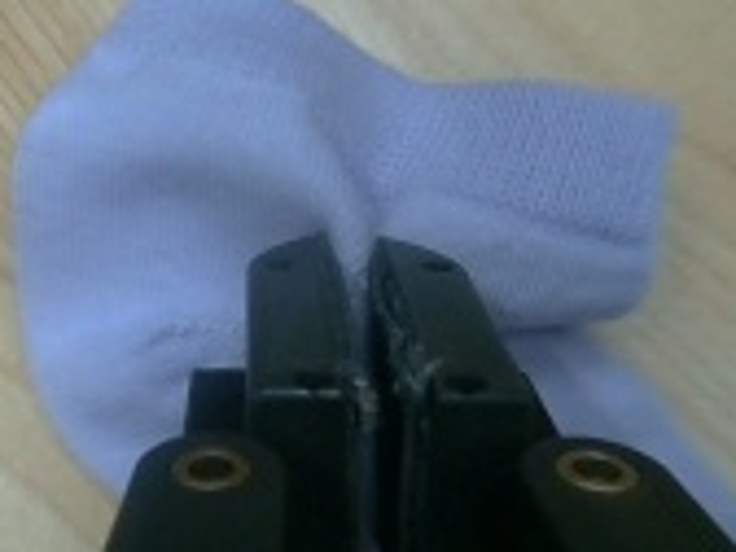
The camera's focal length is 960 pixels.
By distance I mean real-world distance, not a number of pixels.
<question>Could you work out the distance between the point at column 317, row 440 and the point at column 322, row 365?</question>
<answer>0.7 cm</answer>
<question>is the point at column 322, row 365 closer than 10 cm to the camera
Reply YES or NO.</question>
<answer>YES</answer>
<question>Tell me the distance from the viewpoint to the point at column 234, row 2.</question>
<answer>11.3 cm</answer>
